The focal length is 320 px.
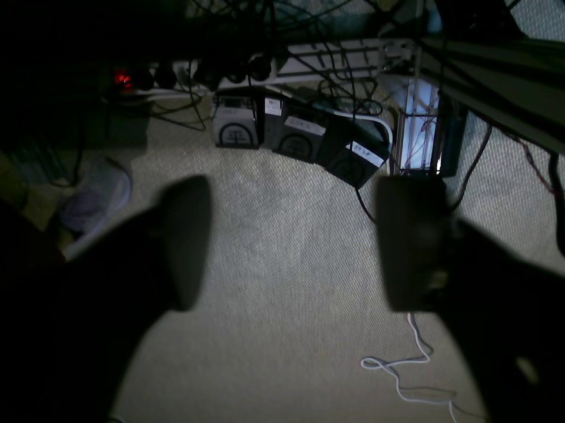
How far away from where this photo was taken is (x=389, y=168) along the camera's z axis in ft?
2.35

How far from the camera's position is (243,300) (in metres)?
1.03

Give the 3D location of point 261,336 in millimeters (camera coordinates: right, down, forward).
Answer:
(-71, 434, 1105)

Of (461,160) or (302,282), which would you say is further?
(302,282)

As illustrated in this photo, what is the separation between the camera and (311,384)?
1.21m

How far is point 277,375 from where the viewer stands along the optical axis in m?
1.20

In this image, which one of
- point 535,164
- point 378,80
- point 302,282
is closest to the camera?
point 378,80

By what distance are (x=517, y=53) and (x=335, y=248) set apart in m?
0.69

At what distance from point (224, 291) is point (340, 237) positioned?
414 mm

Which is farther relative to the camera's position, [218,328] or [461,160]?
[218,328]

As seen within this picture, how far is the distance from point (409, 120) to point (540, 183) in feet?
1.47

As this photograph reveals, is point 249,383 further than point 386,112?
Yes

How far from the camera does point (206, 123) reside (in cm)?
75.5

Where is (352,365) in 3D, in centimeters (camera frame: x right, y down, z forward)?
(25.3, 55.5, 112.8)

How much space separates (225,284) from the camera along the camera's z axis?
1002 millimetres

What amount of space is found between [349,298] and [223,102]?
66.6cm

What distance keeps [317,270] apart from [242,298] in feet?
0.88

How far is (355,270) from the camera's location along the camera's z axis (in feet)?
3.01

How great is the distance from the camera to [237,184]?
0.83 m

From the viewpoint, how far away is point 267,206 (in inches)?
33.33

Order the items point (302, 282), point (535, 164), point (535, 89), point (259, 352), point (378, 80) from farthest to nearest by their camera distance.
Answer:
point (259, 352), point (302, 282), point (535, 164), point (378, 80), point (535, 89)

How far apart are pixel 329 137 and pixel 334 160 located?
5.4cm

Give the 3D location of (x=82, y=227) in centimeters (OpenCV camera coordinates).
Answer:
(-46.4, 3.7, 76.7)
